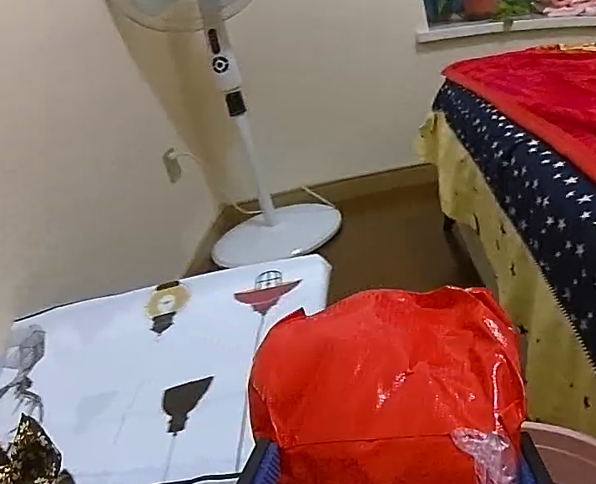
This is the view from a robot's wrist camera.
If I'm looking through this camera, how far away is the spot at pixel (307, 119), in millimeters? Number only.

1590

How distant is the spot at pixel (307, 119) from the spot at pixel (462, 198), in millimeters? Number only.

875

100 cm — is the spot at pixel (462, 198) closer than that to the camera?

yes

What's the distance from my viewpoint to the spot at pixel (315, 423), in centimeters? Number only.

10.6

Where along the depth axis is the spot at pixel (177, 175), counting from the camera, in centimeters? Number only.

145.0

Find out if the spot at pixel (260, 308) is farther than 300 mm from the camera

yes

